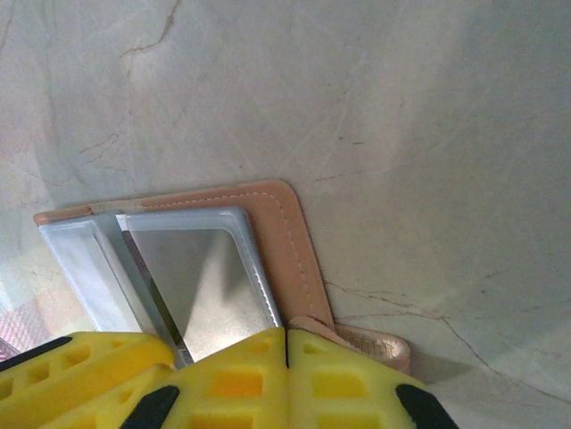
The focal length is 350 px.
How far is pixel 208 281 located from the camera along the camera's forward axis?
0.334 ft

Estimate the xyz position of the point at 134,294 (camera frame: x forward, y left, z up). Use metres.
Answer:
(0.128, 0.054, -0.029)

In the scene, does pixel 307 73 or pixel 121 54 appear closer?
pixel 307 73

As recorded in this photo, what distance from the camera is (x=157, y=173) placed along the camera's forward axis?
0.11 meters

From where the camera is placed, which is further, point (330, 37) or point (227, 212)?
point (227, 212)

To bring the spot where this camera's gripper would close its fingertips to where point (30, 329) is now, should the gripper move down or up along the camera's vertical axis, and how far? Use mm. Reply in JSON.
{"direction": "down", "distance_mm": 84}

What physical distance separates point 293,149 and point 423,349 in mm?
54

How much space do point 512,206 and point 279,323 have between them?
61 millimetres

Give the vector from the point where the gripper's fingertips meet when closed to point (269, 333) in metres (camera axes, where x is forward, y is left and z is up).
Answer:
(-0.007, 0.004, 0.006)

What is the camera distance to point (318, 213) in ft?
0.26

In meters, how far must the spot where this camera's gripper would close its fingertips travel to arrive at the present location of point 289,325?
0.006

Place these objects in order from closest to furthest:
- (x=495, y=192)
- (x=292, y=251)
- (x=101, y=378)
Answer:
(x=495, y=192)
(x=292, y=251)
(x=101, y=378)

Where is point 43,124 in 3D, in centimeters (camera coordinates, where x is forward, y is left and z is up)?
(14.0, 9.6, 3.7)

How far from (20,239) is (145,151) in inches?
7.50

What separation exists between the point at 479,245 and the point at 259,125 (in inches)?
1.98

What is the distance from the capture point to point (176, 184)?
4.17 inches

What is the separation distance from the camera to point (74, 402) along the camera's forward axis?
0.11 m

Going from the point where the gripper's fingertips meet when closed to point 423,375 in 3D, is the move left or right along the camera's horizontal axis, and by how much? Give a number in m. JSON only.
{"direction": "right", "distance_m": 0.032}

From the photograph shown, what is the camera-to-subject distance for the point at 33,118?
5.61 inches

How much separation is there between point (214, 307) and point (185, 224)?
29 mm

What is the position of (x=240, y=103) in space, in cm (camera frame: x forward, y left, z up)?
(7.9, 0.9, 2.5)

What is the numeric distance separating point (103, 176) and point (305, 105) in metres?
0.09

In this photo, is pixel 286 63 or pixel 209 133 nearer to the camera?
pixel 286 63

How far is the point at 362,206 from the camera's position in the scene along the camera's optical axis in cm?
7.2

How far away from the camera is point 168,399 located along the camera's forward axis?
0.06 m

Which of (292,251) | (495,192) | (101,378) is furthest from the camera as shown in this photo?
(101,378)

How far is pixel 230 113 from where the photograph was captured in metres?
0.08
